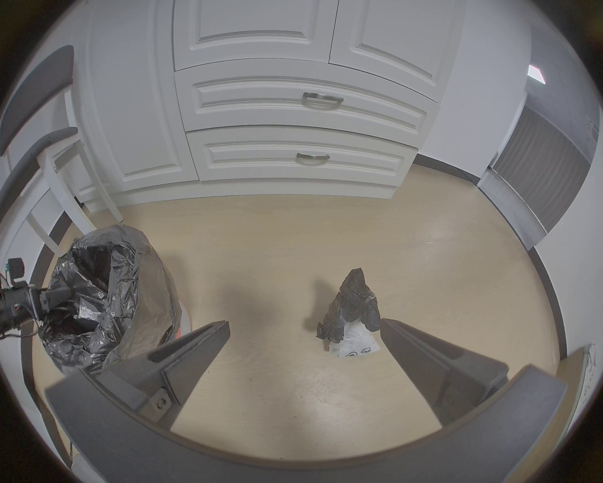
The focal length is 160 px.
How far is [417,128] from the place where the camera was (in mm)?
410

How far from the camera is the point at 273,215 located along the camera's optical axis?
0.549 metres

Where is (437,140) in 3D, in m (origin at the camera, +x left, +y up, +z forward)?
(-1.067, 0.798, 0.919)

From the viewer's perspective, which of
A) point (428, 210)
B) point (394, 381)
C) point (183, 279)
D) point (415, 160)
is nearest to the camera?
point (394, 381)

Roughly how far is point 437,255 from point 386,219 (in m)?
0.251

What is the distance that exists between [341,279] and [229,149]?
0.513 m

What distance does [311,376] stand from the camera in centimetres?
28.0

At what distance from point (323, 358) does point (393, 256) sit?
0.379 meters

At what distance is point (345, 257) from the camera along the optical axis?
47.2 centimetres

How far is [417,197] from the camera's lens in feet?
2.488

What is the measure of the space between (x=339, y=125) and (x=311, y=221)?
0.316m

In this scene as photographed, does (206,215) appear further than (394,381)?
Yes

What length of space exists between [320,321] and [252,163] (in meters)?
0.509

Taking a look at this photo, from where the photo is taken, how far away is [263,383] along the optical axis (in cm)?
26.1

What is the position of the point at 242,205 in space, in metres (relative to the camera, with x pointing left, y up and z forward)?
(0.214, 0.134, 0.566)

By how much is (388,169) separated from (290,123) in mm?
398

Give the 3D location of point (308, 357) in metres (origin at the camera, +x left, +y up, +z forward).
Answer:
(-0.015, -0.245, 0.303)

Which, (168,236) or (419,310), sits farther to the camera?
(168,236)

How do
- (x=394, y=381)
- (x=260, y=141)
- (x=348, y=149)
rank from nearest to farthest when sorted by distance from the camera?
(x=394, y=381) < (x=260, y=141) < (x=348, y=149)

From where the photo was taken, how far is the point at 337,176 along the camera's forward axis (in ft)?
1.861

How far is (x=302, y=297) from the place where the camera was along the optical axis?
38.7 cm

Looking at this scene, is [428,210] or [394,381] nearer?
[394,381]

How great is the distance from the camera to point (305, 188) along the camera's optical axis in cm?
60.5
